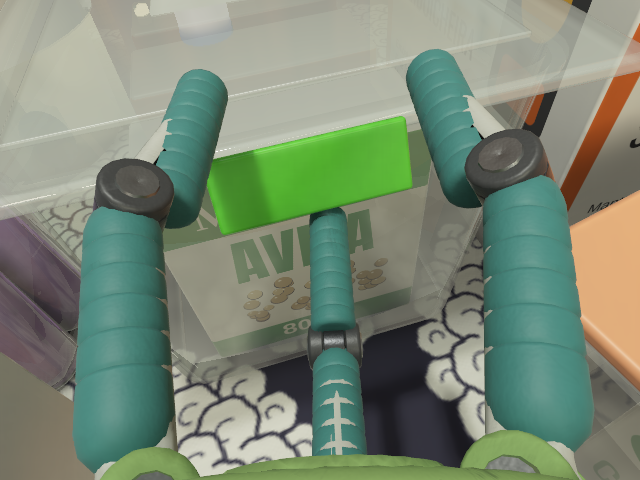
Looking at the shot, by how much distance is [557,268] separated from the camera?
66mm

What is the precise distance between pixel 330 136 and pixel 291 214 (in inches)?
1.16

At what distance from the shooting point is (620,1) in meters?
0.213

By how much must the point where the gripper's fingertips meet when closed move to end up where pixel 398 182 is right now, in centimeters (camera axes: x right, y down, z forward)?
(2.7, 0.4, 2.5)

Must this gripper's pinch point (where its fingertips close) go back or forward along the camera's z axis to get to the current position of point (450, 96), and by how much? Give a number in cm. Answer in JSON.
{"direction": "back", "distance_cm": 2.9}

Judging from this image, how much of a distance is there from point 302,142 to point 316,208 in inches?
0.92

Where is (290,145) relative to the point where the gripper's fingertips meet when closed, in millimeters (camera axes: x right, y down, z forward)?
(-10, -6, 13)

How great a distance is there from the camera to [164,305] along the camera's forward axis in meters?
0.074

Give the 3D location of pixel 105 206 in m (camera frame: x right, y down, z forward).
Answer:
(-0.039, -0.006, 0.079)

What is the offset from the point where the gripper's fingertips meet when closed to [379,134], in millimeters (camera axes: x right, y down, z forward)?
(20, -11, 17)

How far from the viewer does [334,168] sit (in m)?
0.146

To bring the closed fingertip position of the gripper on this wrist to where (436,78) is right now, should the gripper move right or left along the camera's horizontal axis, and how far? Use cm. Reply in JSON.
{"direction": "right", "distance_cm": 2.8}

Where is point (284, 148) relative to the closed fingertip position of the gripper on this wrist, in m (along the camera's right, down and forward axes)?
(-0.012, -0.005, 0.013)

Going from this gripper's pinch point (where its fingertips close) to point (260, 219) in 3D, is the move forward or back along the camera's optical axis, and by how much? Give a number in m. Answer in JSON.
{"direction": "forward", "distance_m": 0.020}

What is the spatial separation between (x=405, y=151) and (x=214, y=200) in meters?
0.067

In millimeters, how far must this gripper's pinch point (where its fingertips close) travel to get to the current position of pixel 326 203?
26

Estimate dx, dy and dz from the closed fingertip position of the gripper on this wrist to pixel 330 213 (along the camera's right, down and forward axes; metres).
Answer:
(0.003, 0.015, 0.026)

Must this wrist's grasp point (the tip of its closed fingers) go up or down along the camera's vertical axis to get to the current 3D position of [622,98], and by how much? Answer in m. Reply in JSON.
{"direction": "up", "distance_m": 0.055}

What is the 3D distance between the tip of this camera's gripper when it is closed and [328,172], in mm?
19

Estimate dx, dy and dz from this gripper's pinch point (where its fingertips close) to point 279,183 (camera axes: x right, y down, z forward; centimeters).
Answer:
(-1.4, 0.6, 1.7)
